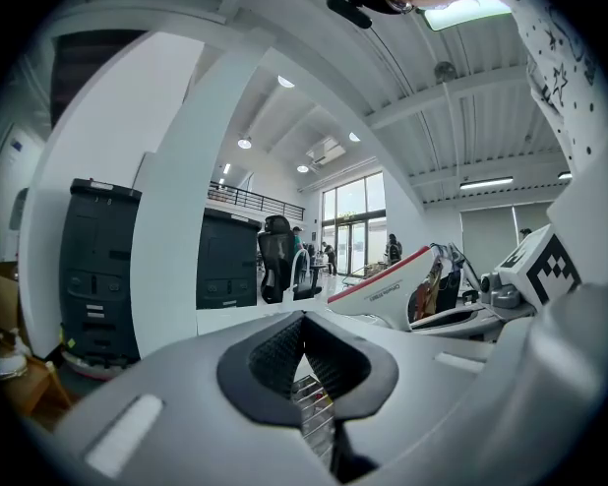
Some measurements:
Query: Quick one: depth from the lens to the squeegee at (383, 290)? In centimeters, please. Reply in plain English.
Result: From the lens, the squeegee at (383, 290) is about 15.7 cm away.
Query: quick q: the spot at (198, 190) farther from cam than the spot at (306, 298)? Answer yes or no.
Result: no
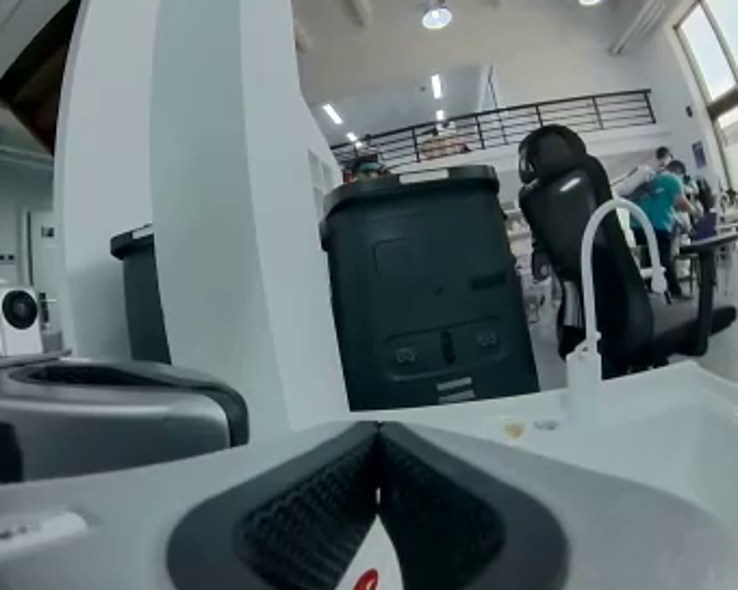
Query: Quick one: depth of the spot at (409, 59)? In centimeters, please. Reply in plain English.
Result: From the lens, the spot at (409, 59) is about 503.8 cm away.
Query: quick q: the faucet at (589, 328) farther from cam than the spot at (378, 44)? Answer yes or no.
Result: no
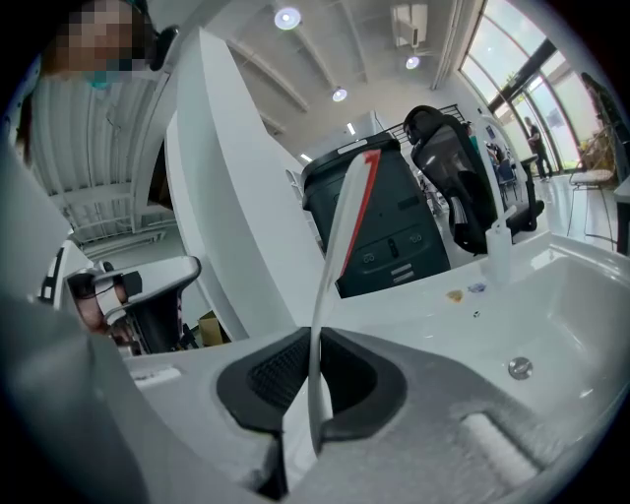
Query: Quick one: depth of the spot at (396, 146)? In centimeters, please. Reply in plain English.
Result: From the lens, the spot at (396, 146) is about 53.3 cm away.
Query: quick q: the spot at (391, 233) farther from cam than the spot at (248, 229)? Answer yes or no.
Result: yes
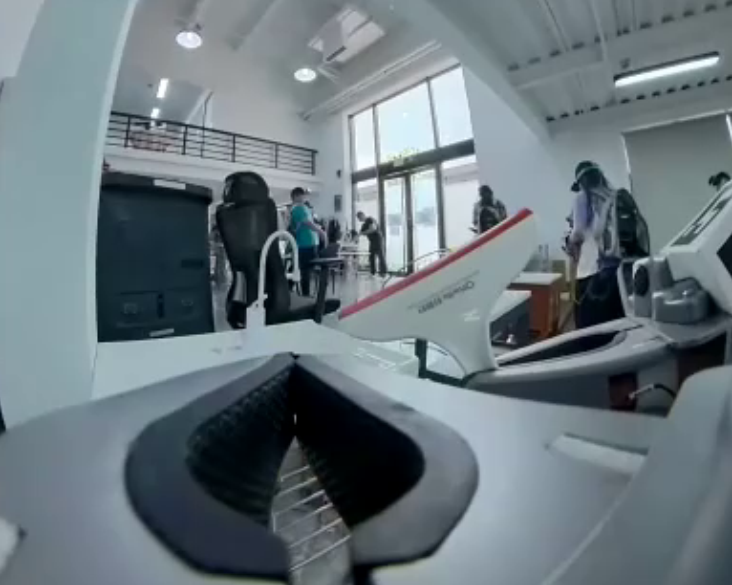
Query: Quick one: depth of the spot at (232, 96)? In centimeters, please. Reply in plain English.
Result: From the lens, the spot at (232, 96) is about 501.0 cm away.
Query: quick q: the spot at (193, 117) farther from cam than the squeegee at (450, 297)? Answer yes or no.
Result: yes
